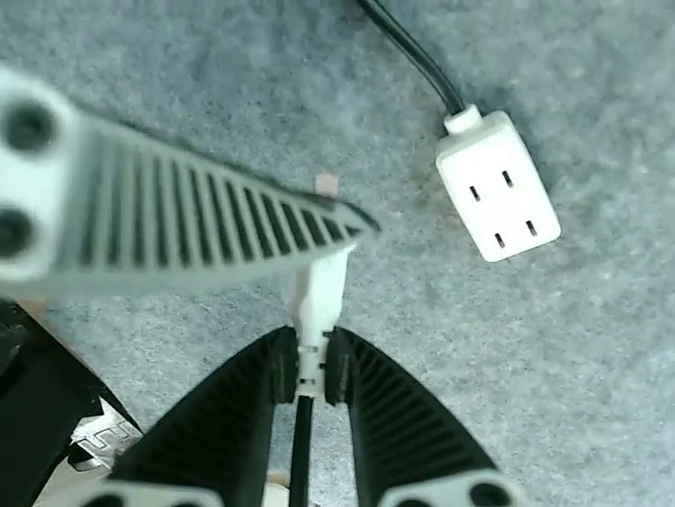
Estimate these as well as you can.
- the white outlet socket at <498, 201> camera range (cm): 16.9
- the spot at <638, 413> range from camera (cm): 24.3
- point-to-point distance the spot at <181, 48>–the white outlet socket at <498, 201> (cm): 12.3
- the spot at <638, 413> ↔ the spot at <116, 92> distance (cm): 27.9
